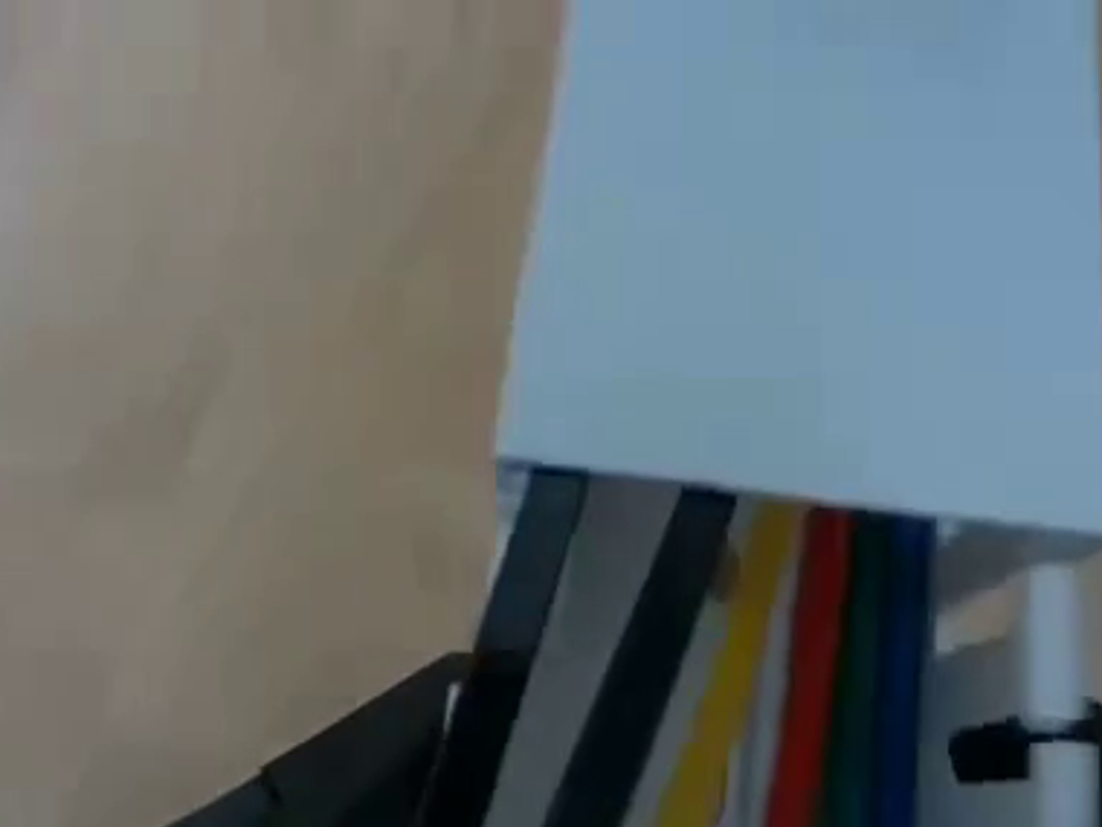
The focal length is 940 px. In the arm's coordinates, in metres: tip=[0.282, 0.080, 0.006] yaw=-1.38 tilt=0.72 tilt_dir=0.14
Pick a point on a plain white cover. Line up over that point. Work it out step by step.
Plain white cover: at (825, 262)
Where the gripper would land: (728, 694)
Offset right in the image ≈ 0.005 m
Offset up in the image ≈ 0.030 m
Image right, in the arm's axes = (cos(yaw), sin(yaw)) = (cos(-1.38), sin(-1.38)) = (0.190, -0.982)
Image up, in the arm's axes = (-sin(yaw), cos(yaw)) = (0.982, 0.190)
Move = offset right × image right + offset up × image up = 0.005 × (0.190, -0.982) + 0.030 × (0.982, 0.190) = (0.030, 0.001) m
New position = tip + move = (0.282, 0.080) + (0.030, 0.001) = (0.312, 0.081) m
Distance to move = √(0.030² + 0.001²) = 0.030 m
Lined up before moving (within 0.02 m)? 0.030 ≥ 0.02, so no
